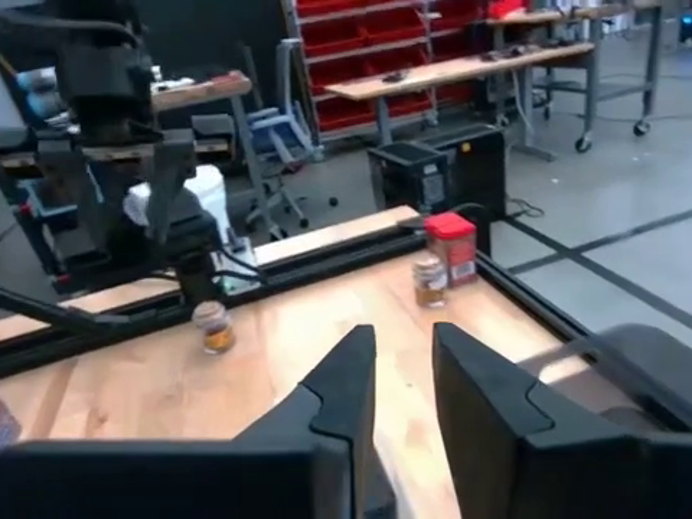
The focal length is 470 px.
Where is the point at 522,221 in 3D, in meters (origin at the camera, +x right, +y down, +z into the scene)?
(1.044, -0.226, 2.721)

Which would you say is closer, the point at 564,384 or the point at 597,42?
the point at 564,384

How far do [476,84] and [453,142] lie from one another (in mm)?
2676

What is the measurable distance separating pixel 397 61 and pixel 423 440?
165.31 inches

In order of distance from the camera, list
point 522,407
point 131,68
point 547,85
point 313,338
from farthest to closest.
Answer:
point 547,85
point 313,338
point 131,68
point 522,407

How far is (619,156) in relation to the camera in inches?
132.71

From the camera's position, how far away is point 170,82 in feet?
8.565

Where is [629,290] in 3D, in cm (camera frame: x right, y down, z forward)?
(122.0, 13.3, 196.3)

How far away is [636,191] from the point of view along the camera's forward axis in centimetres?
282.2

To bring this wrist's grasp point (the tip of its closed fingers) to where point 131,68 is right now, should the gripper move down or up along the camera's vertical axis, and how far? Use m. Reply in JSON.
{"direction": "up", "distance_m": 0.151}

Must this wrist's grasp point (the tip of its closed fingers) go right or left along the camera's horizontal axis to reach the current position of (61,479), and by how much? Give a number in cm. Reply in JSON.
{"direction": "left", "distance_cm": 3.5}

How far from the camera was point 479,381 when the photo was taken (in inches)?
2.92

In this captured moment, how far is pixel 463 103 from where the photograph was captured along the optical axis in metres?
4.820

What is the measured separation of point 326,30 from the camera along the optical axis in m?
4.021

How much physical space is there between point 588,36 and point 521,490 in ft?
13.793

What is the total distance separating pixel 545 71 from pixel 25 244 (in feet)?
14.766

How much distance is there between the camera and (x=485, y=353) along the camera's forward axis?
0.086 m

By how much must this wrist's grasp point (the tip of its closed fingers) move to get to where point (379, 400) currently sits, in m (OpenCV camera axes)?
(0.021, 0.120, 0.350)

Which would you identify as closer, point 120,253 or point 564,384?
point 564,384

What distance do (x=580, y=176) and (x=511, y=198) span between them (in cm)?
56.3

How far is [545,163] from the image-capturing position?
3496 millimetres

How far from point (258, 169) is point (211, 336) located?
2.439 metres

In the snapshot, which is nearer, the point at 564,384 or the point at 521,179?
the point at 564,384

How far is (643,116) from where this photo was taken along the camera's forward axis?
381.3 centimetres

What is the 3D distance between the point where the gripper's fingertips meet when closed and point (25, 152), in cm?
35.7

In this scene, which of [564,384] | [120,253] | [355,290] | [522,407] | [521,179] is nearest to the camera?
[522,407]

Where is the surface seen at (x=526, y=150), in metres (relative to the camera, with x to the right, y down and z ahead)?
(1.480, -0.889, 3.760)
